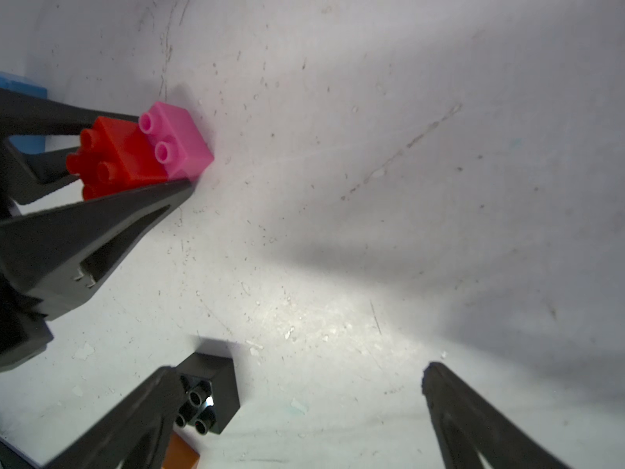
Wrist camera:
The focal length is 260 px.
Is it the spot at pixel (524, 320) or the spot at pixel (88, 379) that's closer to the camera?
The spot at pixel (524, 320)
depth from camera for the spot at pixel (515, 82)
92 mm
Q: distance between the spot at pixel (374, 217) and the spot at pixel (44, 331)?
156 mm
